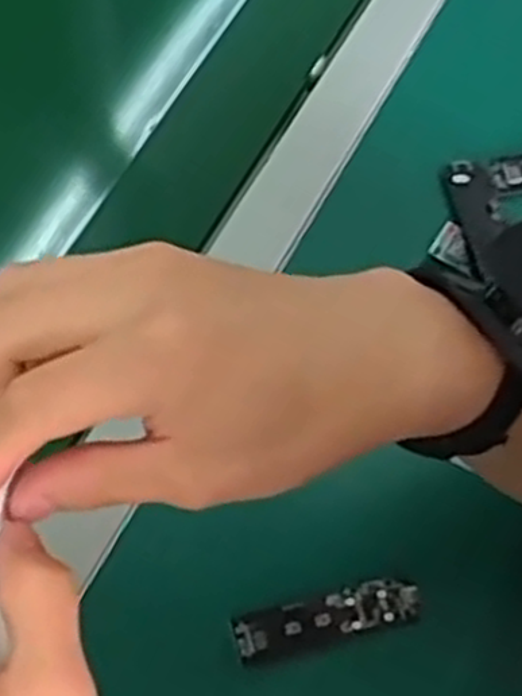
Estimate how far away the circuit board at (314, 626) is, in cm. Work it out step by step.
Edges: (235, 643), (420, 594)
True span ~ 9.2 cm
Span in the image = sqrt((420 - 235)**2 + (643 - 594)**2) = 191 px
Focal length ~ 1010 px
Depth = focal length * true span / span in the image = 1010 * 9.2 / 191 = 48.6 cm
